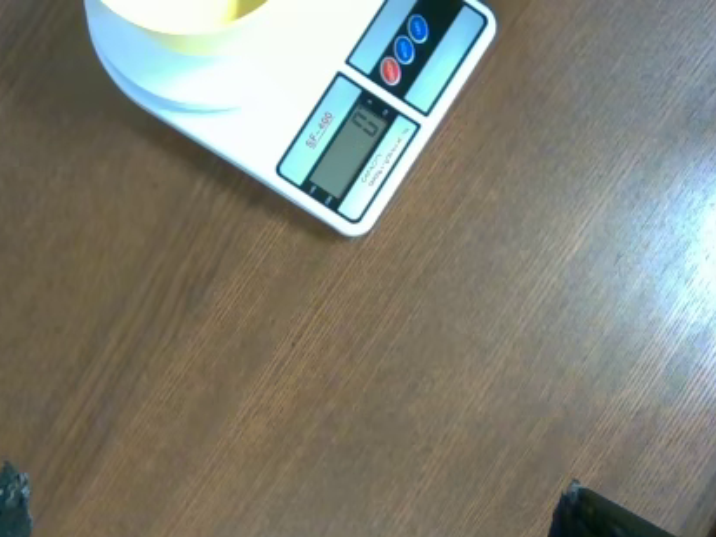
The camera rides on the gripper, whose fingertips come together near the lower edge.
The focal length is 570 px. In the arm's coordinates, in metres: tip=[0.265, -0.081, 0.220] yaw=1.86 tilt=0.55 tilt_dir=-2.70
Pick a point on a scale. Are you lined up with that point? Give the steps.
Scale: at (318, 112)
Spot straight below the gripper: (333, 406)
Error right in the image ≈ -0.008 m
Error up in the image ≈ 0.164 m
Image right, in the arm's axes = (cos(yaw), sin(yaw)) = (cos(1.86), sin(1.86)) = (-0.285, 0.958)
Image up, in the arm's axes = (-sin(yaw), cos(yaw)) = (-0.958, -0.285)
Move = error right × image right + error up × image up = -0.008 × (-0.285, 0.958) + 0.164 × (-0.958, -0.285) = (-0.155, -0.054) m
Goal = tip + move = (0.265, -0.081) + (-0.155, -0.054) = (0.110, -0.135) m
Distance to move = √((-0.155)² + (-0.054)²) = 0.164 m
Lined up (within 0.02 m)? 0.164 ≥ 0.02, so no
